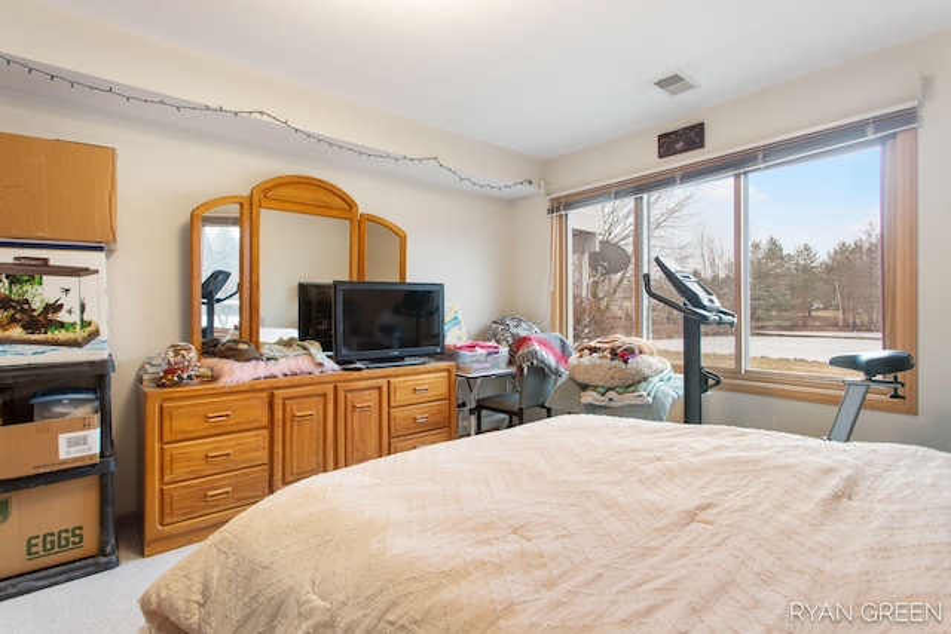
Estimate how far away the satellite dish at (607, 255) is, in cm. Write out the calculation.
Edge pixels: (588, 257), (631, 258)
True size ≈ 35.1 cm
Size in pixels = sqrt((631 - 588)^2 + (258 - 257)^2) = 43 px
Focal length ≈ 470 px
Distance from the camera = focal length * true size / size in pixels = 470 * 35.1 / 43 = 383.7 cm
